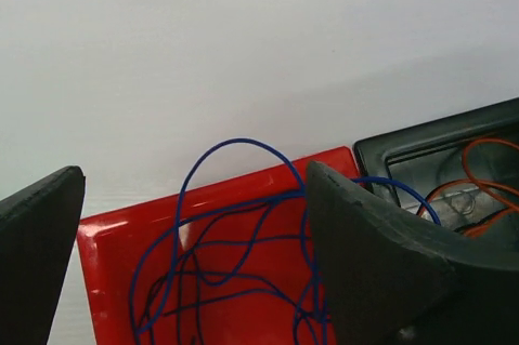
- the glossy red plastic bin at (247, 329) left or right of hand: right
- camera depth of the glossy red plastic bin (m): 0.23
